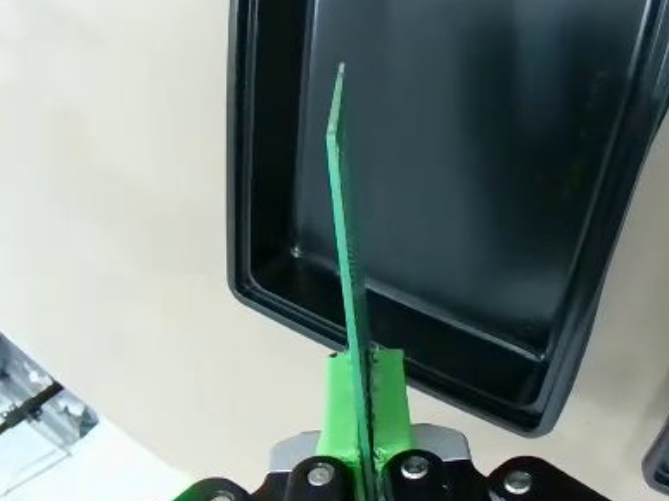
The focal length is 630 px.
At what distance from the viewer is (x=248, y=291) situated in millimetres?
253

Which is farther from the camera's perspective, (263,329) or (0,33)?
(0,33)

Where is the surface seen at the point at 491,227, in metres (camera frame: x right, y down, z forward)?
(0.054, -0.008, 0.209)

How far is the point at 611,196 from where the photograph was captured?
0.164 metres

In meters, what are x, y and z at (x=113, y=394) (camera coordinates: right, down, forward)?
(-0.169, 0.109, 0.450)

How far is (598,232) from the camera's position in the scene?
0.563 feet

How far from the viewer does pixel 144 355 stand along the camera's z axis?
39.2cm

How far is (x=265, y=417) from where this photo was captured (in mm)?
343

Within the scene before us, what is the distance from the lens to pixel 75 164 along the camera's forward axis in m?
0.343

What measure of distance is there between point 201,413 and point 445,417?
180mm

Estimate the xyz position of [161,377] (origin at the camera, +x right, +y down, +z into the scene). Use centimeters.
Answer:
(-11.3, 8.2, 39.1)

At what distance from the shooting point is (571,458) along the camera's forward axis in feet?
0.779

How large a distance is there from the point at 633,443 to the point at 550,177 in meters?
0.114

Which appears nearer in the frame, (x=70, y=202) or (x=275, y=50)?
(x=275, y=50)

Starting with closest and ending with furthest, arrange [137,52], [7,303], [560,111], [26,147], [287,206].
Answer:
[560,111] → [287,206] → [137,52] → [26,147] → [7,303]

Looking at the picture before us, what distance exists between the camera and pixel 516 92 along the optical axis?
0.184 meters

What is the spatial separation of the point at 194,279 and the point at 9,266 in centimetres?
23.8

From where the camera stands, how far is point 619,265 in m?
0.190

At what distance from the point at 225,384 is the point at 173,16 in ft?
0.663

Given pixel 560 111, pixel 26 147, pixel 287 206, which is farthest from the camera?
pixel 26 147

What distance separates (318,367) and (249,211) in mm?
98

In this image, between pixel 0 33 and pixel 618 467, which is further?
pixel 0 33

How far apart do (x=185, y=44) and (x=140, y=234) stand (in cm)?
11.8
